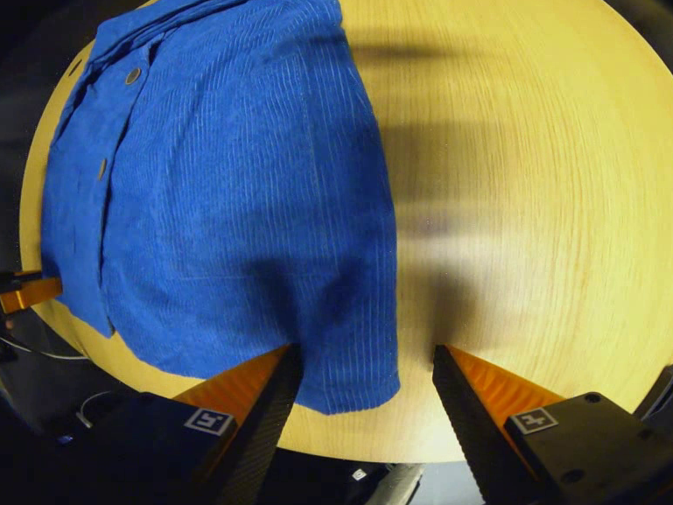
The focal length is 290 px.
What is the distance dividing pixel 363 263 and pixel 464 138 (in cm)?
9.6

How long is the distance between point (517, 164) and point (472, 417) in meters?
0.143

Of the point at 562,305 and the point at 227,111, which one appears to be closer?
the point at 562,305

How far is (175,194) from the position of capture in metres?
0.170

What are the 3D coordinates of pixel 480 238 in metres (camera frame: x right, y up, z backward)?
(0.077, 0.008, -0.135)

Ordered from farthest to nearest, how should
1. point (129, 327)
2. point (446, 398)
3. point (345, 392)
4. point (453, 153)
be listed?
point (129, 327)
point (345, 392)
point (453, 153)
point (446, 398)

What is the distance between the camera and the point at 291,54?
0.141 meters

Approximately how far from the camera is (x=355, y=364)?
0.494 feet

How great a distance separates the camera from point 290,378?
12.7 cm

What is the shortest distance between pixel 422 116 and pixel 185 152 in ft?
0.522

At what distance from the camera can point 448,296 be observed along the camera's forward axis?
0.143m

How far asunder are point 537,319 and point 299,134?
0.188 meters

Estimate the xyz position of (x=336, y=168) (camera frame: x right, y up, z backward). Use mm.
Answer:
(0, 51, -144)

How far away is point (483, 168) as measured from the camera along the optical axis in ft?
0.427

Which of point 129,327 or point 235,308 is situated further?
point 129,327

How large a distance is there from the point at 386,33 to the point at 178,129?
0.553 feet

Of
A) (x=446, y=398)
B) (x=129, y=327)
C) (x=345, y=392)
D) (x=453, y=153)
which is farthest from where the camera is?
(x=129, y=327)

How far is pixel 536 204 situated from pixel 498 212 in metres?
0.025

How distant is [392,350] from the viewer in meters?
0.150

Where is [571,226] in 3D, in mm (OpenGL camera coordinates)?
(136, 16, -120)

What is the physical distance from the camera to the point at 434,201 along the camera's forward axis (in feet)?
0.456

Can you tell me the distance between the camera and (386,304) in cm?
14.7
